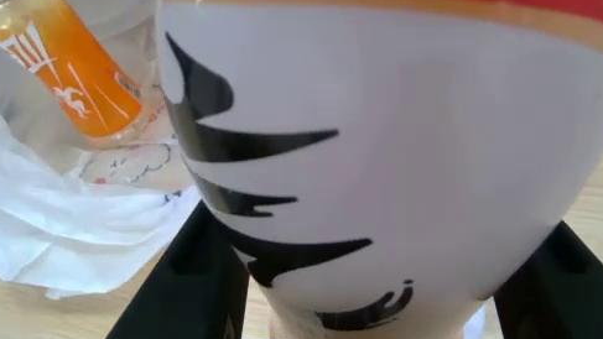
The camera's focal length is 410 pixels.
**Question:** What distance separates the surface at [214, 317] from the surface at [138, 14]? Measure in mm. No need to be exact.
**Answer:** 481

**Question:** What distance separates the surface at [566, 312] from the surface at [73, 83]? Measure in mm. No need to be exact.
**Answer:** 382

**Question:** What distance separates the surface at [37, 180] from the surface at [58, 217]? Measure in mm. No need to be exact.
**Answer:** 40

**Question:** The surface at [566, 312]: more than 130 mm from the lens or not? (Y/N)
**Answer:** N.

